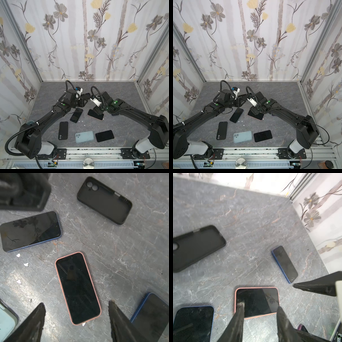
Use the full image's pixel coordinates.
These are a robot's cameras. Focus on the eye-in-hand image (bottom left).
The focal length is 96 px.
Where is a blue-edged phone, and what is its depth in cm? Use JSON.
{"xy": [30, 231], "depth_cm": 24.1}
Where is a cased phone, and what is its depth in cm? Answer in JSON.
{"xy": [77, 288], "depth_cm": 23.0}
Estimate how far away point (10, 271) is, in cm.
23.3
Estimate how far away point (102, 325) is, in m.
0.229
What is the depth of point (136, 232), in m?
0.266
